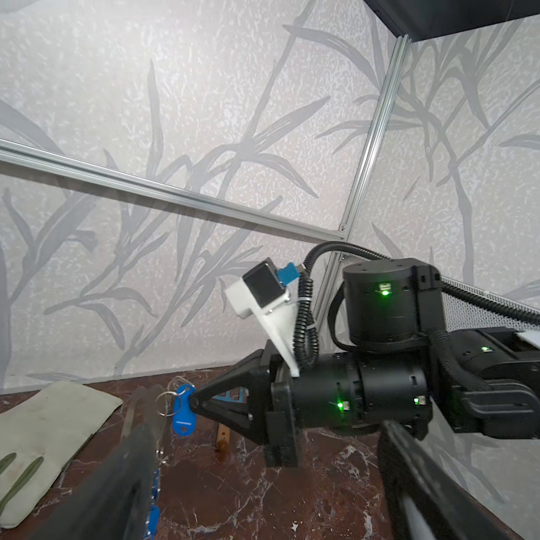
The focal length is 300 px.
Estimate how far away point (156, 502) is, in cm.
43.0
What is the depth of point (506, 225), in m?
0.677
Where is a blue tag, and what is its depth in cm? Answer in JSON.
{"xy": [183, 419], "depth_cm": 28.7}
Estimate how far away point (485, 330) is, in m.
0.278
